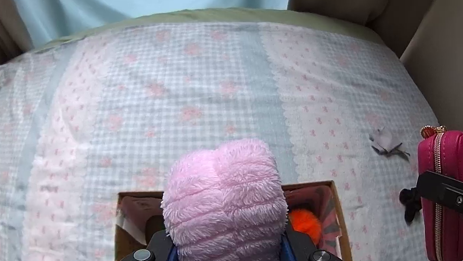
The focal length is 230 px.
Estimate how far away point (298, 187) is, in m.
0.314
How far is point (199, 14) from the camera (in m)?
0.638
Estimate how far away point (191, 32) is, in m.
0.585
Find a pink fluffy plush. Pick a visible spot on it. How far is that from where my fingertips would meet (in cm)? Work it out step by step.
Where the fingertips would meet: at (233, 214), depth ≈ 13.1 cm
Pink fluffy plush: at (225, 213), depth ≈ 8.2 cm
Forward = object depth − fingertip depth = 8.2 − 13.1 = -4.9 cm
Right of the fingertips ≈ -0.3 cm
Down from the fingertips ≈ -1.3 cm
Distance = √(forward² + right² + down²) = √((-4.9)² + (-0.3)² + (-1.3)²) = 5.1 cm
